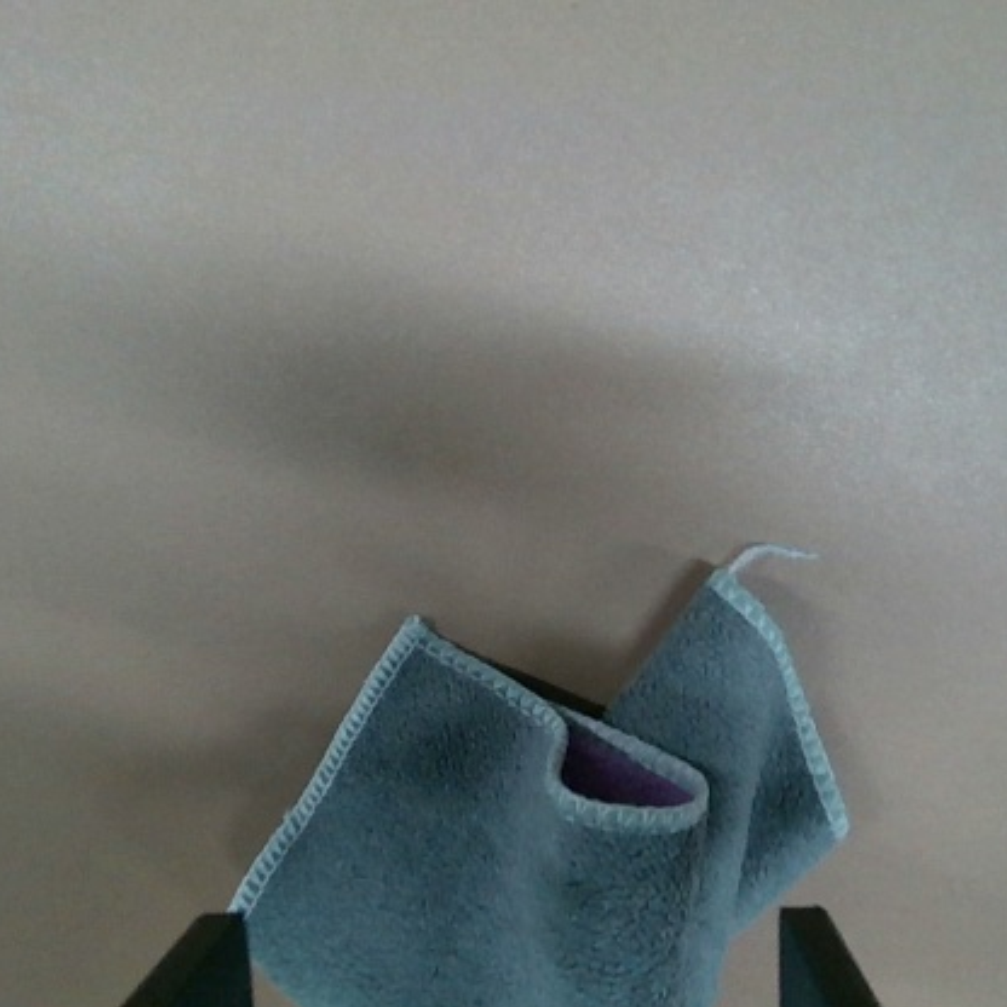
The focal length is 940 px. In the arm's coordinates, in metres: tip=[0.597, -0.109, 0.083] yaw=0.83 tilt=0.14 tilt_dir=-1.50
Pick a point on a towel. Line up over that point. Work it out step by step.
Towel: at (507, 884)
Spot straight below the gripper: (545, 821)
Gap right in the picture ~ -0.010 m
Gap up in the picture ~ -0.023 m
Picture right, in the arm's axes = (cos(yaw), sin(yaw)) = (cos(0.83), sin(0.83)) = (0.675, 0.738)
Picture up, in the arm's axes = (-sin(yaw), cos(yaw)) = (-0.738, 0.675)
Move = gap right * picture right + gap up * picture up = -0.010 * (0.675, 0.738) + (-0.023) * (-0.738, 0.675) = (0.010, -0.023) m
New position = tip + move = (0.597, -0.109) + (0.010, -0.023) = (0.607, -0.132) m
Distance to move = sqrt(0.010**2 + (-0.023)**2) = 0.025 m
Lined up before moving (within 0.02 m)? 0.025 >= 0.02, so no
